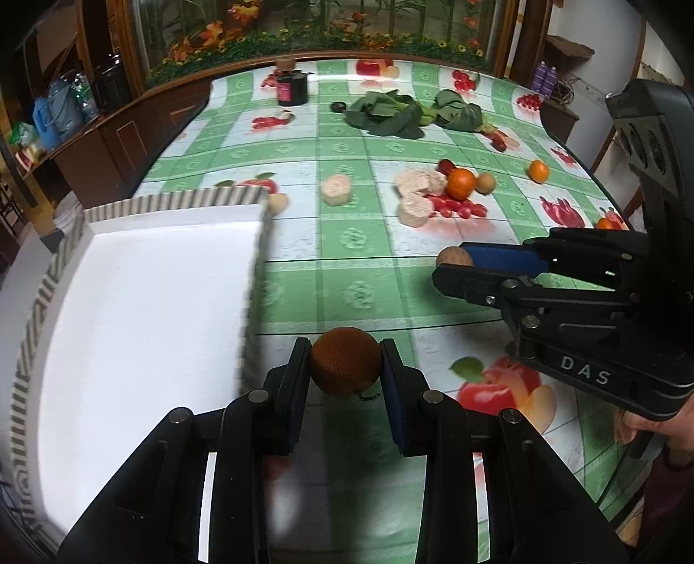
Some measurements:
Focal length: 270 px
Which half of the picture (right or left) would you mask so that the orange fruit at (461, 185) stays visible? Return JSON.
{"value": "left"}
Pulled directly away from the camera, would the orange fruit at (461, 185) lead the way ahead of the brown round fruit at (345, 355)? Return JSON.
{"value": "yes"}
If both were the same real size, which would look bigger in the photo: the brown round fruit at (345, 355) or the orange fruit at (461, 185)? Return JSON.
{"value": "the brown round fruit"}
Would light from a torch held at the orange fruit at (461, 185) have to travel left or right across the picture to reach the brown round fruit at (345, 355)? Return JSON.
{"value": "left"}
